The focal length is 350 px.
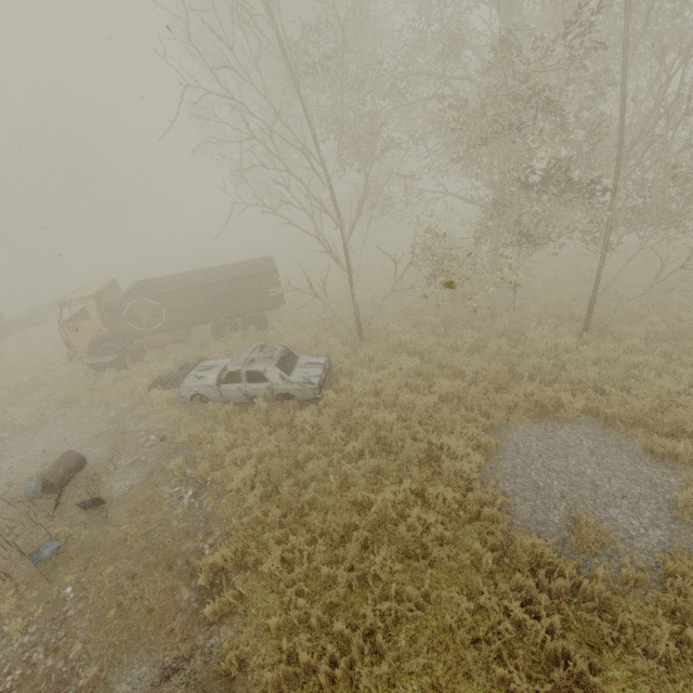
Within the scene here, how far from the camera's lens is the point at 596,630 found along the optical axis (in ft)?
14.9

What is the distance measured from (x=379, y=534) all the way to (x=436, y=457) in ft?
6.80

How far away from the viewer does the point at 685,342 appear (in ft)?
29.6

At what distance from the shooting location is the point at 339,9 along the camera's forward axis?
19.2m

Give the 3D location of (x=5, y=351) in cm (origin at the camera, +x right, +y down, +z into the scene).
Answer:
(-1566, 22, 1593)

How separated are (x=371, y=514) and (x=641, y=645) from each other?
3.67 meters

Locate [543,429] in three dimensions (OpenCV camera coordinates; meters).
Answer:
(4.42, 1.86, 7.79)

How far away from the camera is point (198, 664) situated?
4.78 m

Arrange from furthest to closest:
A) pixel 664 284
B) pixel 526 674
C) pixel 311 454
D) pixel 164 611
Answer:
pixel 664 284
pixel 311 454
pixel 164 611
pixel 526 674

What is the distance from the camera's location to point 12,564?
6.52 m

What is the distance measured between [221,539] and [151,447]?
3.90 metres

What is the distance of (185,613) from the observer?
17.6ft

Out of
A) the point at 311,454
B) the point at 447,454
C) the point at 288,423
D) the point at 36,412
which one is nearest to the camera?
the point at 447,454

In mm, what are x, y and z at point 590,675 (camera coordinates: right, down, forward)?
(2871, 3864, 4074)

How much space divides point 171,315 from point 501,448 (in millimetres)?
11967

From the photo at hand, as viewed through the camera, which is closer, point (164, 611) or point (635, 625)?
point (635, 625)

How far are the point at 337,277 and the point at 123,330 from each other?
10060mm

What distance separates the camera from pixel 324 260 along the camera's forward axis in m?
22.8

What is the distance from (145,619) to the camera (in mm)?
5371

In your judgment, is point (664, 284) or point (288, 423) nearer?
point (288, 423)

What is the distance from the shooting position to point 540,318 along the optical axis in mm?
11914

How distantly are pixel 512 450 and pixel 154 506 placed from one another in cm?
766

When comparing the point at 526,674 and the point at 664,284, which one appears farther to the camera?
the point at 664,284
